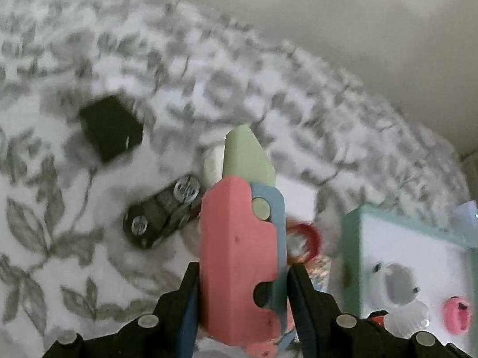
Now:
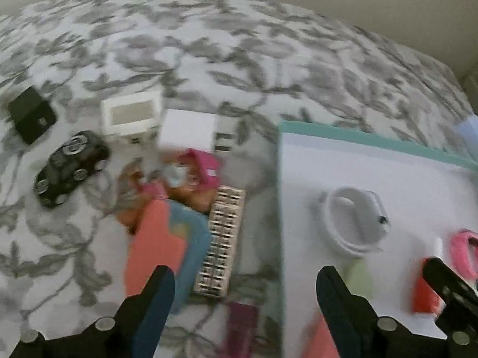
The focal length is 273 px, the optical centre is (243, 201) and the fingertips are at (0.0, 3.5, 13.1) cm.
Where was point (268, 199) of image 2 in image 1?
[338, 266]
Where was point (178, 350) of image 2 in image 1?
out of view
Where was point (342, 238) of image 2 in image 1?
[386, 300]
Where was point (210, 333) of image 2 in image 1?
out of view
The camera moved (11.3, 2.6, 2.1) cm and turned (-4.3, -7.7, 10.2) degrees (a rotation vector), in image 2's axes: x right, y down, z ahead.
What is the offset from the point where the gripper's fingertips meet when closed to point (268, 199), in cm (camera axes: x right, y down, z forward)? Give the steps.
In image 1: (338, 266)
Lens distortion: too large to triangulate
Depth by eye ≈ 21.4 cm
Right of the camera = (x − centre x) × depth ÷ focal length = (268 − 243) × 21.4 ÷ 273 = 2.0 cm
Down from the camera = (y − centre y) × depth ÷ focal length = (199 − 201) × 21.4 ÷ 273 = -0.2 cm
Offset = (right, down, depth) − fingertips = (2.0, -0.2, 21.4) − (0.0, 3.5, 13.1) = (2.0, -3.7, 8.3) cm
Between the fingers? no
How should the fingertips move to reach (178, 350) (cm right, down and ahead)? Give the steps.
In image 1: out of view, so can't triangulate
Depth by eye ≈ 16.0 cm
Right of the camera ≈ -4.3 cm
Down from the camera ≈ 10.0 cm
Offset = (right, down, depth) − fingertips = (-4.3, 10.0, 16.0) − (0.0, 3.5, 13.1) = (-4.3, 6.5, 2.9) cm
Between the fingers? no
